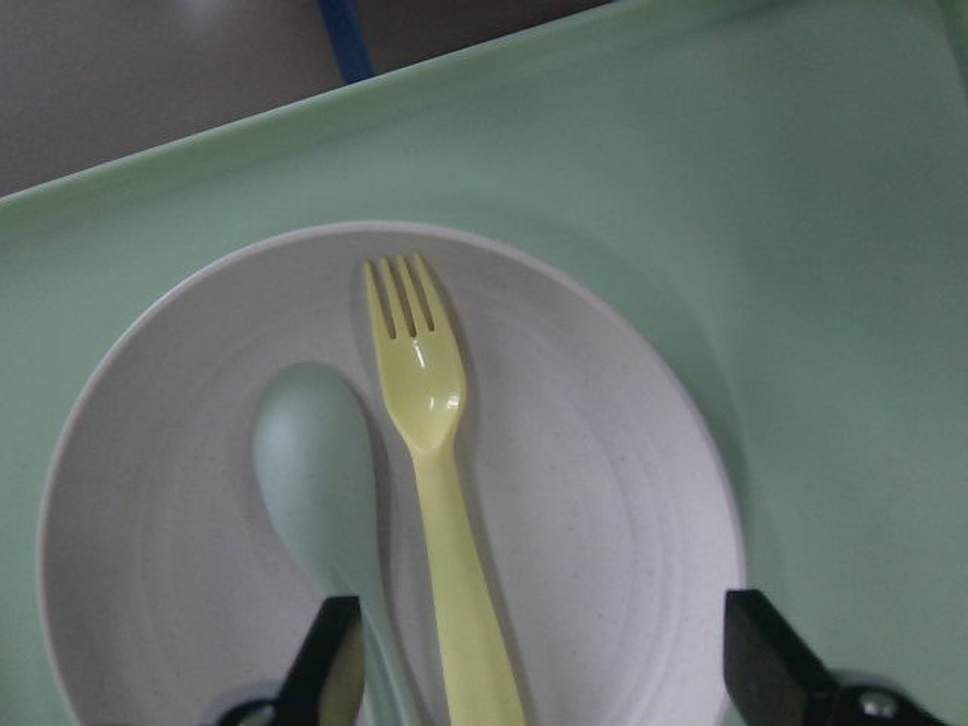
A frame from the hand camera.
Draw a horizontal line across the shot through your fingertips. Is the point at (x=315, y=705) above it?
no
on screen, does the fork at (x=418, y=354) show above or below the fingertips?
above
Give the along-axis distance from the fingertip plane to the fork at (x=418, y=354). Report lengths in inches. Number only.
2.0
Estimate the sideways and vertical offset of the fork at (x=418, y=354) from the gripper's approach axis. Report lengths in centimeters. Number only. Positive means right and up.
-3.3, 5.6
